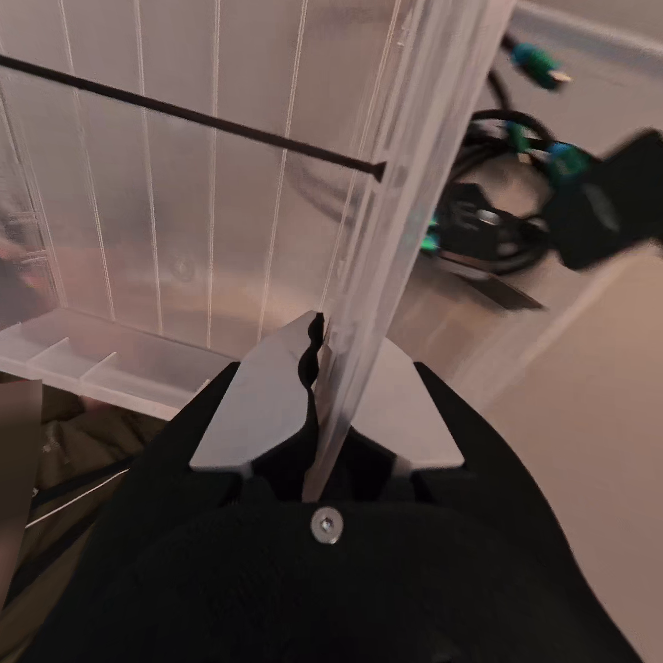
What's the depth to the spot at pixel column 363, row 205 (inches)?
About 5.3 in
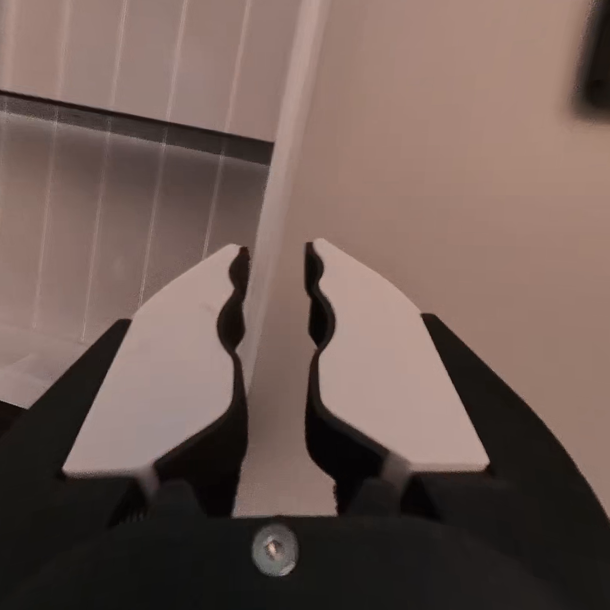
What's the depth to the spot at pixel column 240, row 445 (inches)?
About 3.1 in
